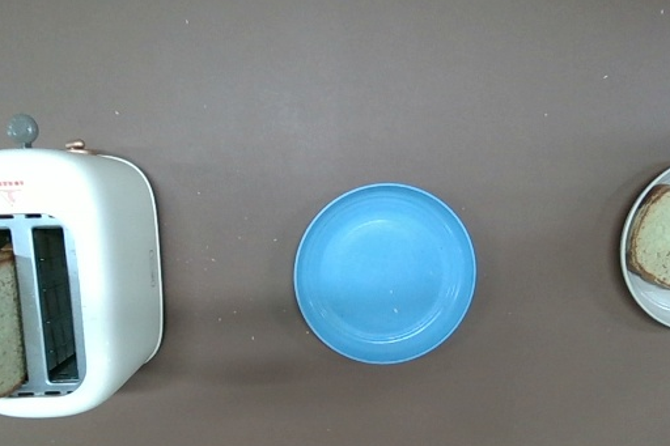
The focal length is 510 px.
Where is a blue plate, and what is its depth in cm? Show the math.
Pixel: (386, 257)
Opposite edges: (295, 273), (475, 273)
Span in pixels = 475 - 295 = 180 px
Physical span ~ 19.8 cm
Depth = focal length * physical span / span in pixels = 510 * 19.8 / 180 = 56.1 cm
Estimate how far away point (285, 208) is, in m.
0.561
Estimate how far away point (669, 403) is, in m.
0.607
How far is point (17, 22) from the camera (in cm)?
52.4
